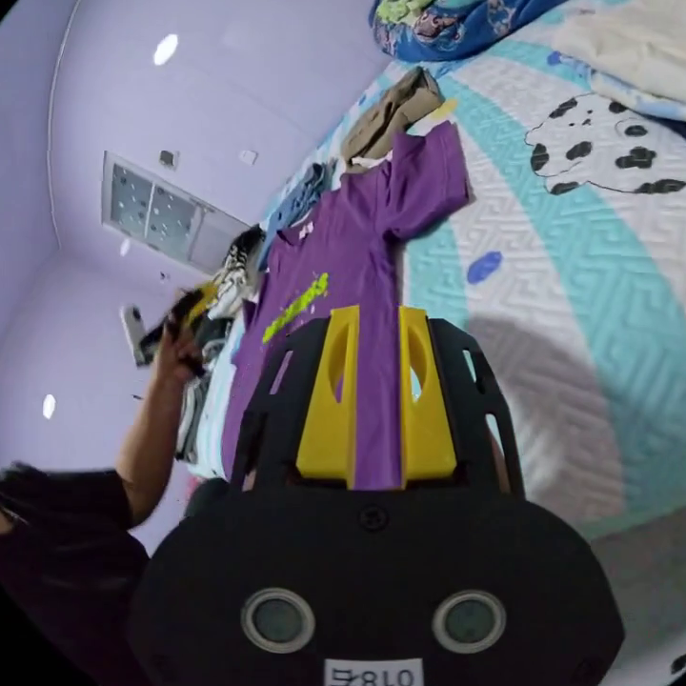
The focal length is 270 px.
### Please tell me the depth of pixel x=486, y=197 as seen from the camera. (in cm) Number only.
22.4

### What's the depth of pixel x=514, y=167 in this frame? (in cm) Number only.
20.2

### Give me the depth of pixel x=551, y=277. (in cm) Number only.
15.0

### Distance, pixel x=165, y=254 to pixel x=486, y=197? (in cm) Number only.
296.8

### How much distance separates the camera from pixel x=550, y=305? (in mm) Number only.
146

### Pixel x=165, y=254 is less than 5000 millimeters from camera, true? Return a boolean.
true

